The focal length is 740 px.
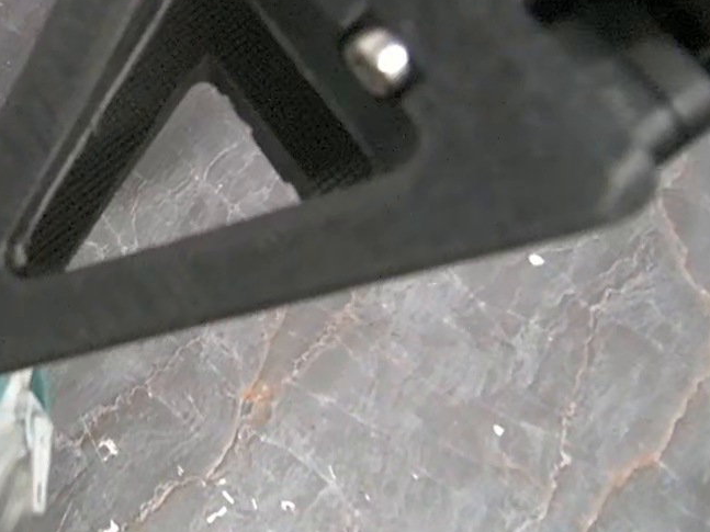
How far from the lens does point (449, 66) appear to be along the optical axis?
0.08 meters

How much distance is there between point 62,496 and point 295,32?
161 millimetres

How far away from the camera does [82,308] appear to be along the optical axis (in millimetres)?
91

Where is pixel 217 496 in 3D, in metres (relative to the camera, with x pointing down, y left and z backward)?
(0.062, 0.040, -0.224)

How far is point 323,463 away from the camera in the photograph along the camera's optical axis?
9.45 inches

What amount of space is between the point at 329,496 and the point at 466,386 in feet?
0.19

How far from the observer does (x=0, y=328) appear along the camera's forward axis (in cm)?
9.1

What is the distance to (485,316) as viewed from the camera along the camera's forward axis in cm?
27.7

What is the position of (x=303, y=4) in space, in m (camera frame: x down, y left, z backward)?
(-0.028, 0.006, -0.085)

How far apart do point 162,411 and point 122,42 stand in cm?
15.1

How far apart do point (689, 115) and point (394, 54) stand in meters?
0.03

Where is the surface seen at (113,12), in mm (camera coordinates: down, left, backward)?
(-30, 29, -87)

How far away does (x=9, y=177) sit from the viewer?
0.09 meters

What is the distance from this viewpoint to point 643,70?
8.5 cm

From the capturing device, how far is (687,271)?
316mm

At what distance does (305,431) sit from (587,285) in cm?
11.3

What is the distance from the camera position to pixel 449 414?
26.2 cm
